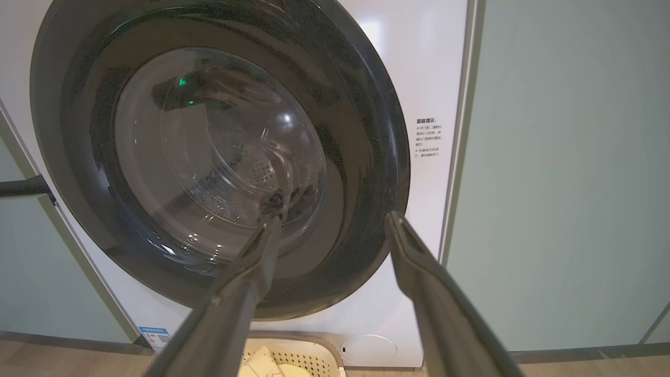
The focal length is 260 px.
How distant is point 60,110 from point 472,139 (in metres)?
0.493

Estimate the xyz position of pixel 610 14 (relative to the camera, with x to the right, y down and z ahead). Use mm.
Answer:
(273, -172, 231)

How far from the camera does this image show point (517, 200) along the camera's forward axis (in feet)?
1.079

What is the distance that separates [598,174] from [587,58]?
149 millimetres

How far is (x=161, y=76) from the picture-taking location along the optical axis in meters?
0.298

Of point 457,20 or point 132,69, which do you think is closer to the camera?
point 457,20

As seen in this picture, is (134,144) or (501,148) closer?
(501,148)

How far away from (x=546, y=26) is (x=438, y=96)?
118 millimetres

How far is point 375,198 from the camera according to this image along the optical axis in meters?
0.300

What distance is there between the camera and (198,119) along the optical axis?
0.327m

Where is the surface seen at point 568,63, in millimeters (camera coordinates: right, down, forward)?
(244, -131, 253)

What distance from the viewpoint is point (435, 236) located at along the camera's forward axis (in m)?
0.362

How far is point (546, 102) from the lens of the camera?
10.72 inches

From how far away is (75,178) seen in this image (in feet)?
1.090

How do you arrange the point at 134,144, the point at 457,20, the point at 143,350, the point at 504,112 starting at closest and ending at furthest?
the point at 457,20
the point at 504,112
the point at 134,144
the point at 143,350

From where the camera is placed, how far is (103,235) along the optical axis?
1.210 feet

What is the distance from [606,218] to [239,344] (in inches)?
19.04

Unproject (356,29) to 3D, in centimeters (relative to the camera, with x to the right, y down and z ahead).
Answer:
(2.0, -14.1, 22.5)

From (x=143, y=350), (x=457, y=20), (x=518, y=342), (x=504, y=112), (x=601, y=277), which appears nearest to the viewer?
(x=457, y=20)

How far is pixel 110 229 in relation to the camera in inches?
14.51

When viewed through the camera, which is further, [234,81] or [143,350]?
[143,350]

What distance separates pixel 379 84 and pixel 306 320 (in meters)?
0.413

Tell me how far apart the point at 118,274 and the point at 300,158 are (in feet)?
1.360
